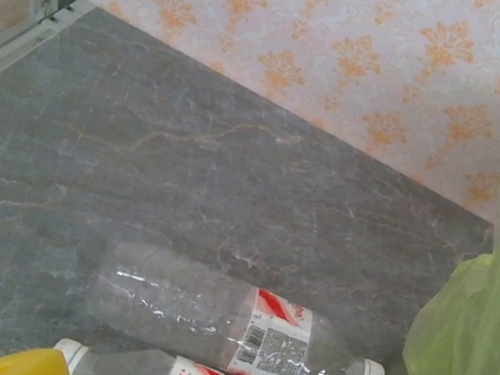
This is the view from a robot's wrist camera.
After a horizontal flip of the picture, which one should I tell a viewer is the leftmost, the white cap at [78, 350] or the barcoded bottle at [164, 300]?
the barcoded bottle
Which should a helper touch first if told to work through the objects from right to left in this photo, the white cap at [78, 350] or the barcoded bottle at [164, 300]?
the barcoded bottle
